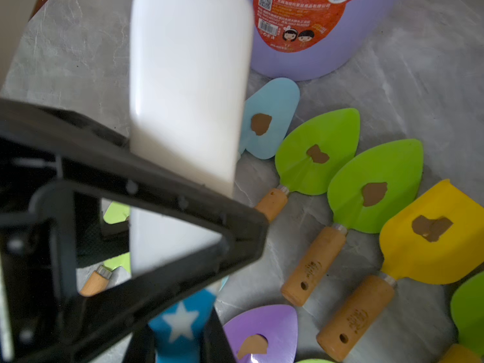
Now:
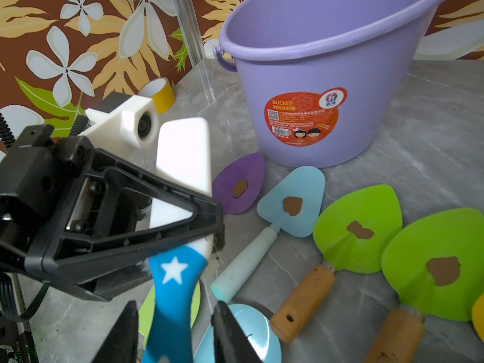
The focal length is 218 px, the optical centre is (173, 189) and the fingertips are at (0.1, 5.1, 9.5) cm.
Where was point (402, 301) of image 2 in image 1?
[335, 219]
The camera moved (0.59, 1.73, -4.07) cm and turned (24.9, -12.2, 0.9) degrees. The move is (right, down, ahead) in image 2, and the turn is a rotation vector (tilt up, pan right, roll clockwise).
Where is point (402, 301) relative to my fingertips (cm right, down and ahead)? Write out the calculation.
Same point in image 1: (335, 219)
Lens distortion: small
With the camera's turn undone = (335, 219) rotated by (-24.9, 12.2, -0.9) degrees = (472, 349)
Disparity in x = 472 - 402 = 70 px
Pixels from centre = 472 - 173 = 299 px
Depth = (focal length × move right - pixels from centre × move ahead) / disparity = (218 × 0.59 - 299 × (-4.07)) / 70 = (128.62 - (-1216.93)) / 70 = 1345.55 / 70 = 19.2 cm
Right of the camera ≈ 20.2 cm
Down from the camera ≈ 9.3 cm
Offset = (right, down, depth) - fingertips = (20.2, 9.3, 19.2) - (0.1, 5.1, 9.5) = (20.1, 4.2, 9.7) cm
Would closing now pinch that exact spot? no
